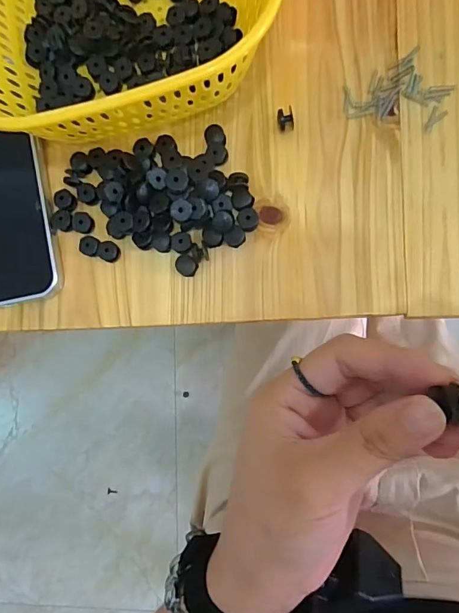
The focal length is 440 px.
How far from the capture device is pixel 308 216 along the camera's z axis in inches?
11.43

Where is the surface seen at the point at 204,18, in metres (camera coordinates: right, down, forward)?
(-0.016, -0.184, 0.300)

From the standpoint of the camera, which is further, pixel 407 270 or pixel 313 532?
pixel 407 270

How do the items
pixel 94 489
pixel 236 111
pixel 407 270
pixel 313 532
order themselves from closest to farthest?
1. pixel 313 532
2. pixel 407 270
3. pixel 236 111
4. pixel 94 489

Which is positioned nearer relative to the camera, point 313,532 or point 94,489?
point 313,532

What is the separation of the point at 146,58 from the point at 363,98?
14.3cm

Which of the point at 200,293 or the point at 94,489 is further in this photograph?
the point at 94,489

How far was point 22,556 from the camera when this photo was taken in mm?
1041

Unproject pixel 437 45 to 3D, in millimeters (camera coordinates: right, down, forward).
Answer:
(132, -164, 291)

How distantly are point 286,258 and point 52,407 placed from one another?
0.97m

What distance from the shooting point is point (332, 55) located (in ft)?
0.99

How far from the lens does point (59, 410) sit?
1.08 m

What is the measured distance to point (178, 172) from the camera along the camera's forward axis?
0.28 metres

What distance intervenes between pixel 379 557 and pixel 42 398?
1041mm

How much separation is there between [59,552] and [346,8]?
1.19 meters

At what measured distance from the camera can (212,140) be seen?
0.30 m

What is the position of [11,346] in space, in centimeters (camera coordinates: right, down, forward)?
(-56.0, 10.5, 112.7)

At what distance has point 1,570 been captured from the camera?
1037 millimetres

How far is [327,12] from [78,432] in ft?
3.32

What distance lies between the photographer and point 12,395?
3.634ft

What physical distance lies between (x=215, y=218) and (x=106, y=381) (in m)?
0.87

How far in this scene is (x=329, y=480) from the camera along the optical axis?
14.5 centimetres

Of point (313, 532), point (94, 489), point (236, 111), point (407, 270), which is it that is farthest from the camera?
point (94, 489)
